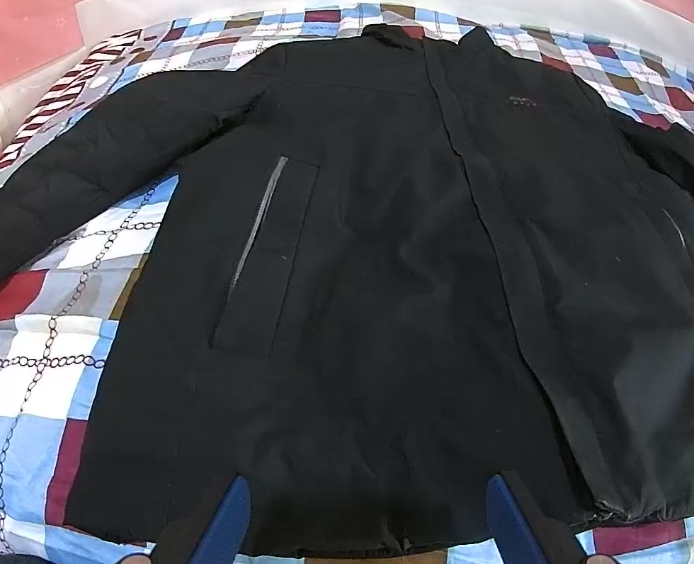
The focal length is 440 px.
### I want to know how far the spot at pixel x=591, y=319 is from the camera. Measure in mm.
Approximately 216 mm.

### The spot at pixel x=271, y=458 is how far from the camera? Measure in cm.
Approximately 18 cm.

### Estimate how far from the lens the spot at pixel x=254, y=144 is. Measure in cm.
Approximately 35 cm.

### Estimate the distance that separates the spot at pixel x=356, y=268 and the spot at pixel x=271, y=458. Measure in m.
Approximately 0.13 m.

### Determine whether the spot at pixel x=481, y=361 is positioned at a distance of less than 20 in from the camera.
Yes.

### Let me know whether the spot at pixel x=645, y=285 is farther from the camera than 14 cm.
Yes.

